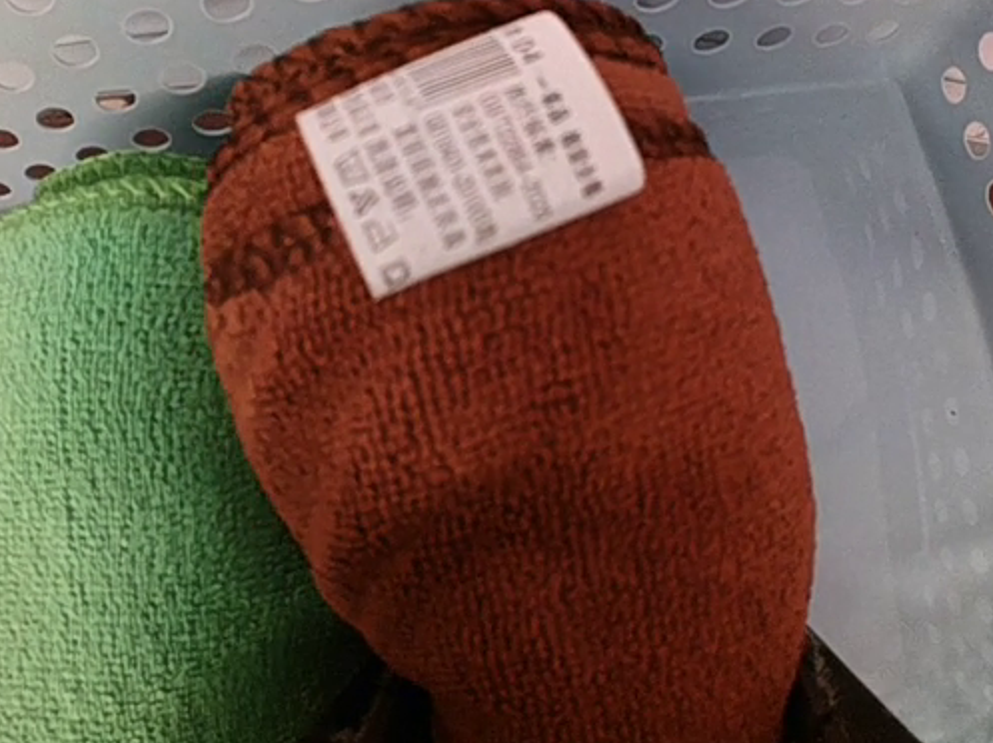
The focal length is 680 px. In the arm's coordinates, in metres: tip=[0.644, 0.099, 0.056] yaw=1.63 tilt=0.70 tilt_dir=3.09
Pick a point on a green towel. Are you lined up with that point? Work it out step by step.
Green towel: pixel (136, 630)
Where the gripper would land, going straight down: (600, 660)
Gap right in the picture ≈ -0.056 m
Gap up in the picture ≈ 0.007 m
Picture right, in the arm's axes = (cos(yaw), sin(yaw)) = (cos(1.63), sin(1.63)) = (-0.059, 0.998)
Picture up, in the arm's axes = (-sin(yaw), cos(yaw)) = (-0.998, -0.059)
Move = gap right * picture right + gap up * picture up = -0.056 * (-0.059, 0.998) + 0.007 * (-0.998, -0.059) = (-0.004, -0.056) m
Target = tip + move = (0.644, 0.099) + (-0.004, -0.056) = (0.640, 0.043) m
Length of the move = sqrt((-0.004)^2 + (-0.056)^2) = 0.056 m
Lined up (within 0.02 m)? 0.056 >= 0.02, so no
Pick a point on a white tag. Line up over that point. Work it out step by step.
White tag: pixel (492, 140)
Where the gripper would land, going straight down: (600, 660)
Gap right in the picture ≈ -0.013 m
Gap up in the picture ≈ 0.061 m
Picture right, in the arm's axes = (cos(yaw), sin(yaw)) = (cos(1.63), sin(1.63)) = (-0.059, 0.998)
Picture up, in the arm's axes = (-sin(yaw), cos(yaw)) = (-0.998, -0.059)
Move = gap right * picture right + gap up * picture up = -0.013 * (-0.059, 0.998) + 0.061 * (-0.998, -0.059) = (-0.060, -0.017) m
Target = tip + move = (0.644, 0.099) + (-0.060, -0.017) = (0.584, 0.082) m
Length of the move = sqrt((-0.060)^2 + (-0.017)^2) = 0.062 m
Already lined up (within 0.02 m)? 0.062 >= 0.02, so no
